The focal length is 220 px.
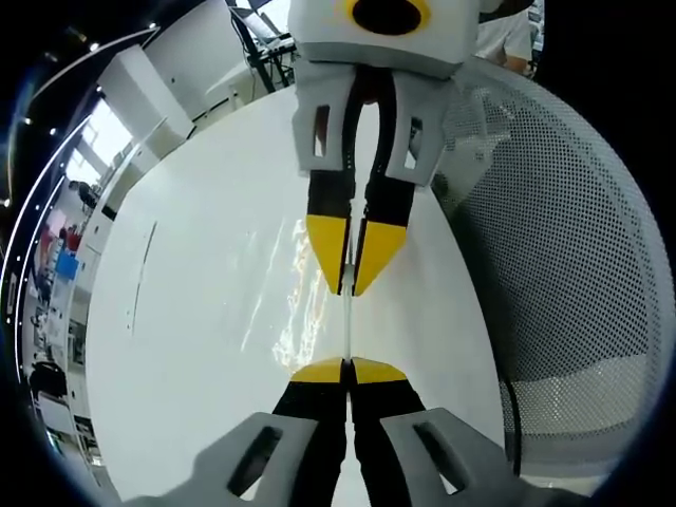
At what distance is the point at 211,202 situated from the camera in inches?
14.49

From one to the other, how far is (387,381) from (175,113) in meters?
4.645

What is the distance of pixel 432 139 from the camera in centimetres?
10.3

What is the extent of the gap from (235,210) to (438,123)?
1.080 feet

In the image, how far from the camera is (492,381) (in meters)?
0.149

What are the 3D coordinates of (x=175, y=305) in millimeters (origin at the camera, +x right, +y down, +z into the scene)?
(-274, 82, 282)

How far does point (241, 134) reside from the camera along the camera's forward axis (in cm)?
47.7

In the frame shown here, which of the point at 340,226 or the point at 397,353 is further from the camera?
the point at 397,353

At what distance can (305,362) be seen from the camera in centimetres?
20.4

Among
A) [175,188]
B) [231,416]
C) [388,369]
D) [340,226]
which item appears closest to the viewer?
[388,369]

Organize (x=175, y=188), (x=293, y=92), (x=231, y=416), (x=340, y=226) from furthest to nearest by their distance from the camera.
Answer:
(x=293, y=92) → (x=175, y=188) → (x=231, y=416) → (x=340, y=226)

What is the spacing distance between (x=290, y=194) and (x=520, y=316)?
0.339 meters

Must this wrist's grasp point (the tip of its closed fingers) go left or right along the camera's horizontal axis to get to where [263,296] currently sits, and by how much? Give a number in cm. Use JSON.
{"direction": "left", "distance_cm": 9.3}

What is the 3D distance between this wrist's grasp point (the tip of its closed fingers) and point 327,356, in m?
0.092

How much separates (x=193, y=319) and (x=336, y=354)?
0.218m

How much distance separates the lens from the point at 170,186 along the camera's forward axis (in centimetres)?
49.1

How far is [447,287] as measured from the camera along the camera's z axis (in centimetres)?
20.2

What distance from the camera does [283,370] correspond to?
0.673 ft

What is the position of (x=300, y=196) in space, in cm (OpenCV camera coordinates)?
(-6.2, -8.1, 30.4)

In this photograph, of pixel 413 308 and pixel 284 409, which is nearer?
pixel 284 409

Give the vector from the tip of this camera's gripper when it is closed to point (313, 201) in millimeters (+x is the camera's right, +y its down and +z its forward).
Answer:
(-16, -82, 3)

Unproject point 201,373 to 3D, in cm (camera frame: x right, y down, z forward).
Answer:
(-18.9, 15.7, 22.1)

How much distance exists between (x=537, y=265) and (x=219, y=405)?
0.388 meters

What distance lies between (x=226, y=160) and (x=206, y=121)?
13.204 feet

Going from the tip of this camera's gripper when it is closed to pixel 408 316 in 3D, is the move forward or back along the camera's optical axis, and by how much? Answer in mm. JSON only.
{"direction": "forward", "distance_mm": 77}

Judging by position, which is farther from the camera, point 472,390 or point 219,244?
point 219,244

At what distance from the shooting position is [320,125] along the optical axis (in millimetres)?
109
